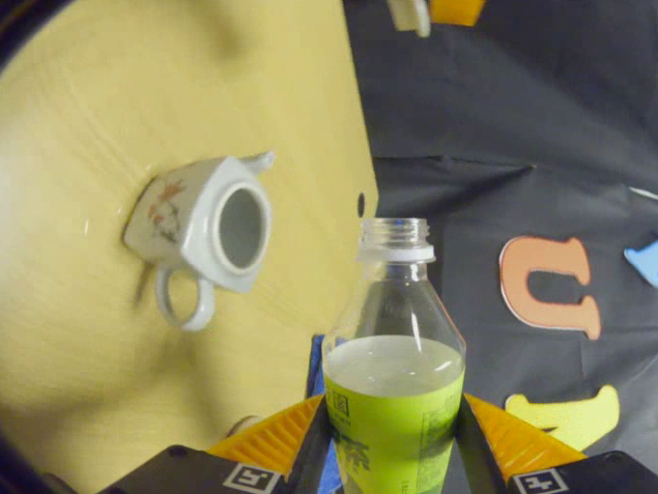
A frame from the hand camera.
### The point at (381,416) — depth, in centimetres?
9.6 cm

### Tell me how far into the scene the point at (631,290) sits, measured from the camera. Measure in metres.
0.568 m

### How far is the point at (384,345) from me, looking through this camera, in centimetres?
10.5 cm

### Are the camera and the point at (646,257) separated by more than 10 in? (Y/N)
Y

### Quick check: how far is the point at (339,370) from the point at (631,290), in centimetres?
97.6 cm

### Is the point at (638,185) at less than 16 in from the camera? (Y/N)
N

